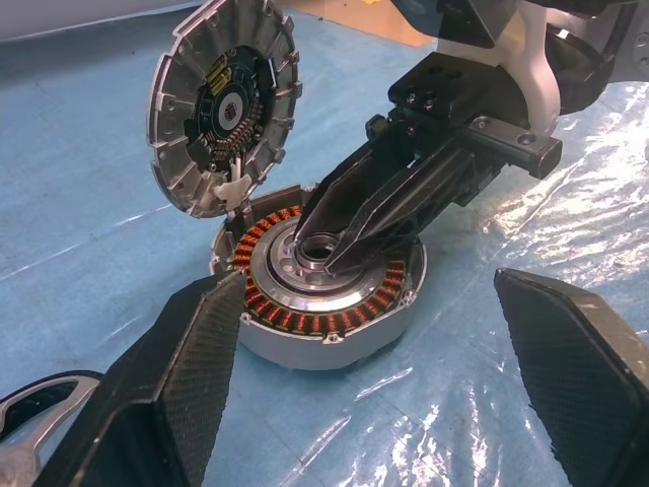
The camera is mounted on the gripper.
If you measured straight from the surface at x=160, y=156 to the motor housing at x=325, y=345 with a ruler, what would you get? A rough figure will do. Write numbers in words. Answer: Three inches.
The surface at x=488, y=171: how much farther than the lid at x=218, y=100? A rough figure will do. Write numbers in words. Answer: One inch.
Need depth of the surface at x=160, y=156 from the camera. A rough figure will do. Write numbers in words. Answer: Five inches.
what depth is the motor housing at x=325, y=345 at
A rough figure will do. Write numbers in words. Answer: Six inches.
